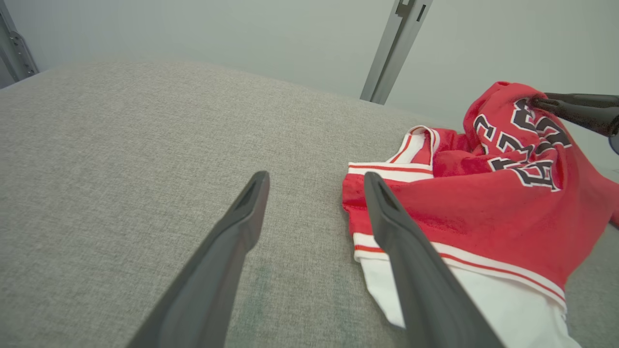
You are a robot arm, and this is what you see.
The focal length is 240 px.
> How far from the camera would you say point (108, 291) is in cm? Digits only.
12.2
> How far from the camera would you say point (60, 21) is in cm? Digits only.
57.0
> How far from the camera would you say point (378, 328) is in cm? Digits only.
13.5
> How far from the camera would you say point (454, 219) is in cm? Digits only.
18.0
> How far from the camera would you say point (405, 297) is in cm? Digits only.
6.5
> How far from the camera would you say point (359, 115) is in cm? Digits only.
32.0
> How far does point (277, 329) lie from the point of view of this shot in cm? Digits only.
12.6
